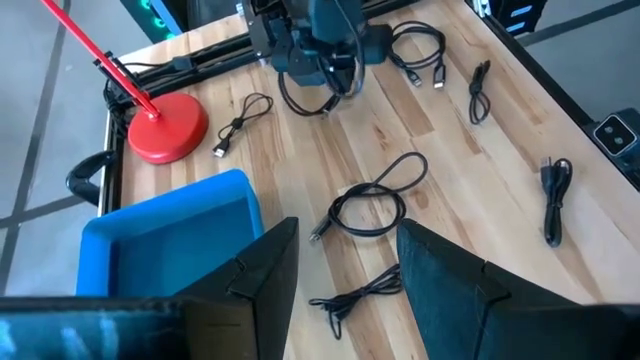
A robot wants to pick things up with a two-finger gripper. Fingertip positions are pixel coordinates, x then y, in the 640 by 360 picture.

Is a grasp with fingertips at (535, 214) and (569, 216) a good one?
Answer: Yes

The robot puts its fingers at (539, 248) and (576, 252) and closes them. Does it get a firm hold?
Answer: No

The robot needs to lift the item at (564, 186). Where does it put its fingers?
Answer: [[535, 201], [573, 205]]

